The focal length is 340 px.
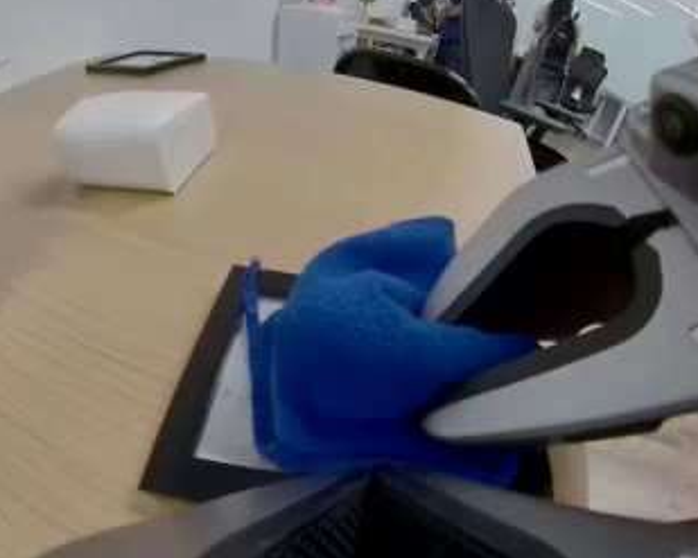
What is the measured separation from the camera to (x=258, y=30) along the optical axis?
123.7 cm

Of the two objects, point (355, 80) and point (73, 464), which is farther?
point (355, 80)

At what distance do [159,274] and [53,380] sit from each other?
0.259 ft

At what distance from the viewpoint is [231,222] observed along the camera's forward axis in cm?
22.2

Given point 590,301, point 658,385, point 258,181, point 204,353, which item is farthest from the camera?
point 258,181

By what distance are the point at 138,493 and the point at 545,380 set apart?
0.466 ft

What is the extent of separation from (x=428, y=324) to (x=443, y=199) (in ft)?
0.690

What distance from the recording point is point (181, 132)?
23.0cm

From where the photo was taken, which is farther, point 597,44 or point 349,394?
point 597,44

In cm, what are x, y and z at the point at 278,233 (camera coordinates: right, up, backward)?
(-4.5, 3.0, -21.8)

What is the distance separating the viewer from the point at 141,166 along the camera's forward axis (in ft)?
0.709

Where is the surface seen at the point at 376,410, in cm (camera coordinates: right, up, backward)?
(0.8, -4.0, -9.9)

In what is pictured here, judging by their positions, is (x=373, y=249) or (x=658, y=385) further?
(x=373, y=249)

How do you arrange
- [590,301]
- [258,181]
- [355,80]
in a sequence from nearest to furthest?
1. [590,301]
2. [258,181]
3. [355,80]

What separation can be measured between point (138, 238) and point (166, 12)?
1.067 meters

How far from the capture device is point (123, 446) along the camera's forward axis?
0.363ft

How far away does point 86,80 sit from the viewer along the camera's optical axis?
1.652ft

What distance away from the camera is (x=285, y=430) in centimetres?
10.3

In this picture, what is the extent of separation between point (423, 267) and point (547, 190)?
0.055 metres

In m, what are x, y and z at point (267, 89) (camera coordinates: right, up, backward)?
(-0.122, 0.286, -0.475)

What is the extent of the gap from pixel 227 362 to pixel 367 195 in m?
0.179

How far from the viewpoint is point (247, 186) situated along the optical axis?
0.258m

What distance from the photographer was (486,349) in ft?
0.343
